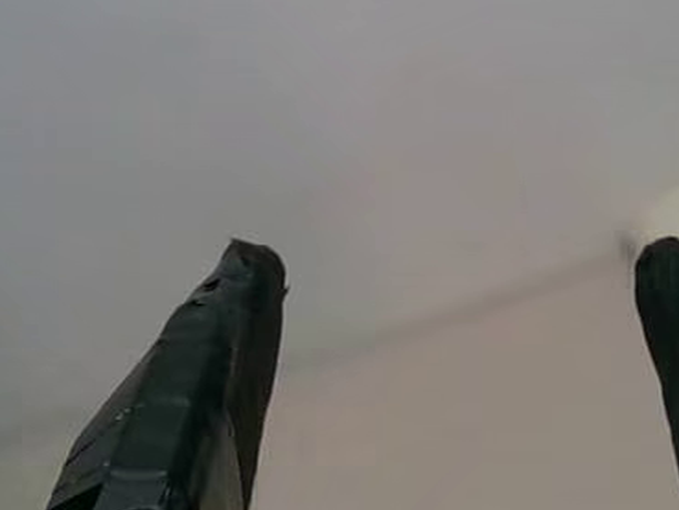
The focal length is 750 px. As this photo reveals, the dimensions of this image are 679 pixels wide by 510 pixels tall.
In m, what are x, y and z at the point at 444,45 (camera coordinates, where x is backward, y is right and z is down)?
(-0.883, 0.126, -0.252)

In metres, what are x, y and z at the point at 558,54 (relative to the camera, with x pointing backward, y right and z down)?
(-0.883, 0.265, -0.243)

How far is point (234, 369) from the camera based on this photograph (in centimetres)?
8.0

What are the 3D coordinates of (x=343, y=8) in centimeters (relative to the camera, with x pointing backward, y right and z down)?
(-86.9, 0.4, -29.1)

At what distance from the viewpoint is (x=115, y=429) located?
0.071m

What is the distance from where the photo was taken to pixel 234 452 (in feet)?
0.262

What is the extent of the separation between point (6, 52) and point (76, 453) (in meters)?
0.945

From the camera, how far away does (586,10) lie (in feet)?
2.825

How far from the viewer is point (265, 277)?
0.335ft

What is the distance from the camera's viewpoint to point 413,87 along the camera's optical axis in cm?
90.5

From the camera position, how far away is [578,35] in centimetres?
87.3

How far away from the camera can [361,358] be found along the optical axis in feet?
3.236

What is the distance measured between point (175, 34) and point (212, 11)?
5.2 cm

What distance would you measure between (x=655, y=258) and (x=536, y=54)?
0.843 meters

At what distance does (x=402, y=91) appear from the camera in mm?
907
